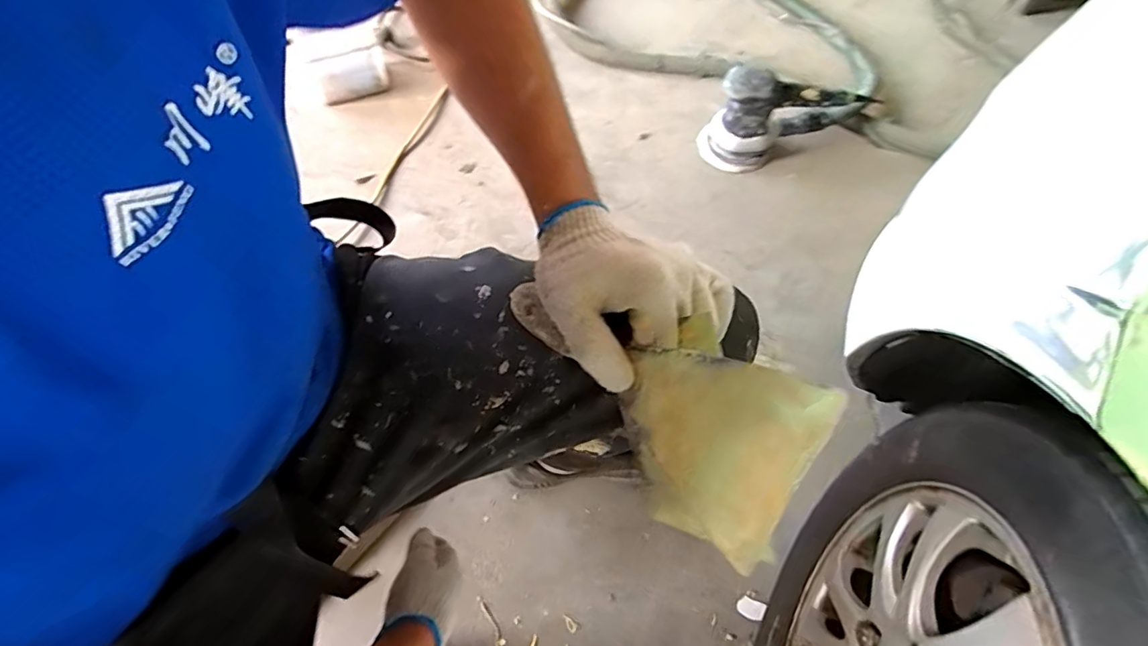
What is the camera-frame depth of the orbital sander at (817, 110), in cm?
100.3
